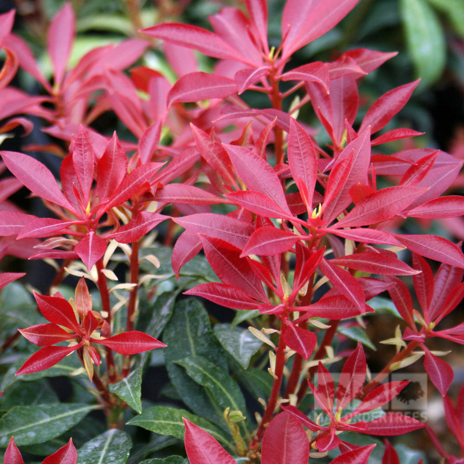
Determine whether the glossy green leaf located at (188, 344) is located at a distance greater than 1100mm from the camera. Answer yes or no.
no

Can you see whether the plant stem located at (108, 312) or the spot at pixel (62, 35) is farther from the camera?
I'd go with the spot at pixel (62, 35).

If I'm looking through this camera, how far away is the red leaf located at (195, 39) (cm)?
47.1cm, roughly.

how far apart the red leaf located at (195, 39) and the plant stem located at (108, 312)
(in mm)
About 184mm, straight-line.

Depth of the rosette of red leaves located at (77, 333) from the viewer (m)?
0.413m or so.

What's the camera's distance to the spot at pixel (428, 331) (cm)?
Maybe 43.8cm.

